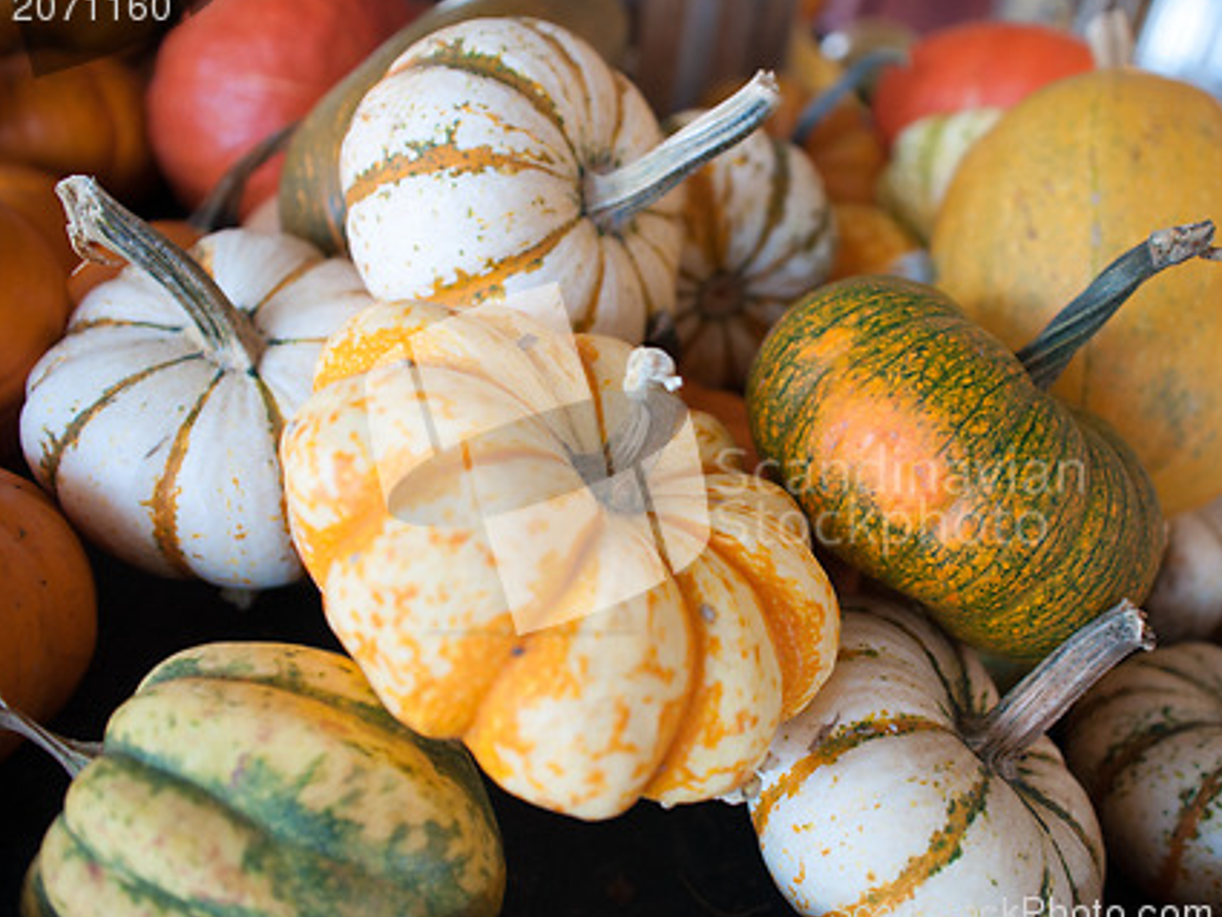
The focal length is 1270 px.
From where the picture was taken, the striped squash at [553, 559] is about 203 millimeters away.
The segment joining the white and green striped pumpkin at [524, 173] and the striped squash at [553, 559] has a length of 98 millimeters.
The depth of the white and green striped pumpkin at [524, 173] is 265 millimeters.
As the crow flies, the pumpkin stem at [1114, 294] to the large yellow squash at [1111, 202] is 59 millimeters.
